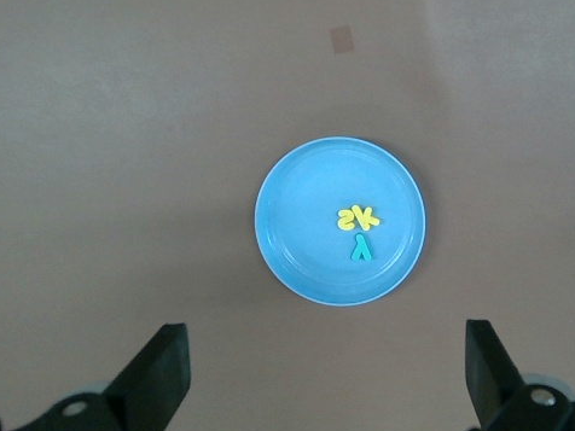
1. Any idea how wide the blue plate is? I need it in mm. Return JSON.
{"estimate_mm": 196}
2. What distance is the blue plate from the camera at? I need it in mm. Return JSON.
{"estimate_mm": 560}
